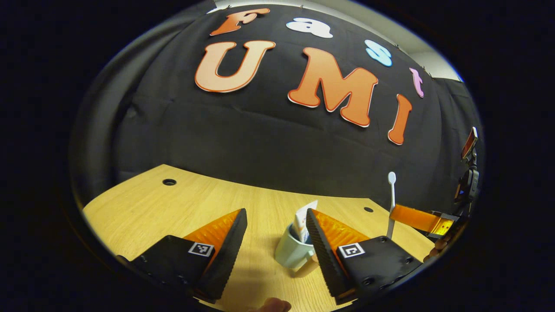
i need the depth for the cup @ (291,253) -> Approximately 0.184 m
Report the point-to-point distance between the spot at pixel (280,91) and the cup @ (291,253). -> Approximately 0.556 m
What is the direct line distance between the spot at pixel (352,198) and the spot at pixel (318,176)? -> Approximately 0.279 m
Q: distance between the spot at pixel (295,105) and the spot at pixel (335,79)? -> Approximately 0.233 m
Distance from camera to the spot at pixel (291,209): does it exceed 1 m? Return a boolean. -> False
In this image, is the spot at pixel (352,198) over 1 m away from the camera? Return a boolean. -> False
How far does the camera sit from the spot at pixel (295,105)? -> Approximately 0.491 m
